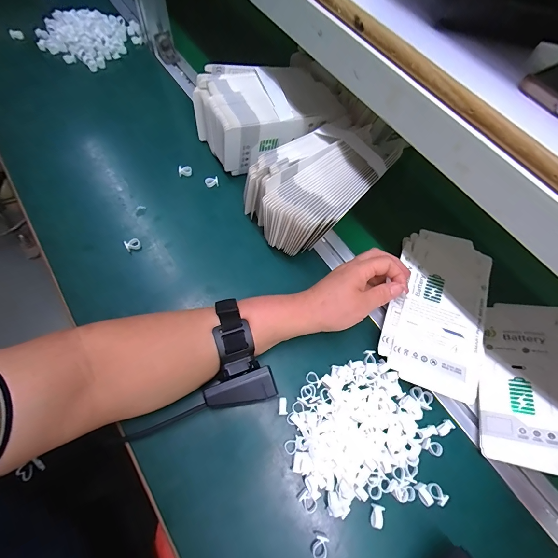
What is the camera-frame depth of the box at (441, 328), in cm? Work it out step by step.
Opposite edges: (459, 238), (423, 388)
Physical size across the view ≈ 18.5 cm
Size in pixels = √((459 - 423)² + (388 - 238)²) = 154 px
Focal length ≈ 300 px
Distance = focal length × physical size / size in pixels = 300 × 18.5 / 154 = 36.0 cm
